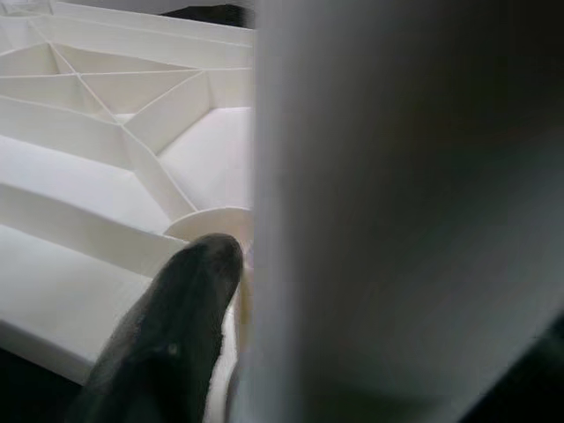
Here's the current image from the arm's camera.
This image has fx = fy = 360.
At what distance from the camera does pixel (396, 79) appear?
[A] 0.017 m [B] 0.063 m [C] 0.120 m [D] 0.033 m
B

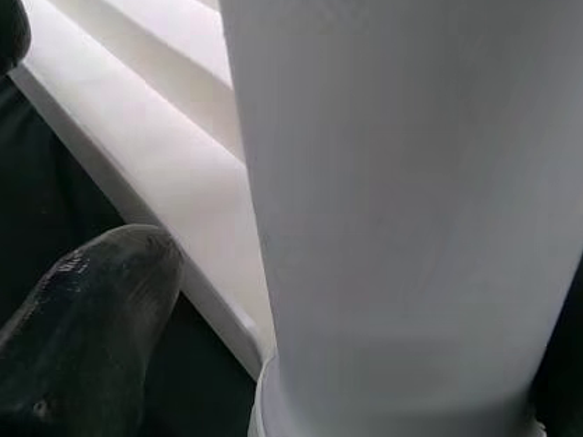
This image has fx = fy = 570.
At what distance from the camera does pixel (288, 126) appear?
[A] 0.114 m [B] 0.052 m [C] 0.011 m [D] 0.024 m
B

